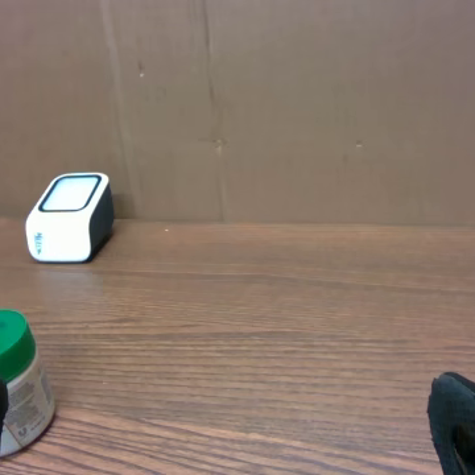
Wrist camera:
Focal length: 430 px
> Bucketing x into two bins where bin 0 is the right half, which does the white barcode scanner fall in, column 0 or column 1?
column 1
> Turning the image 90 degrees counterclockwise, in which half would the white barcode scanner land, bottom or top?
bottom
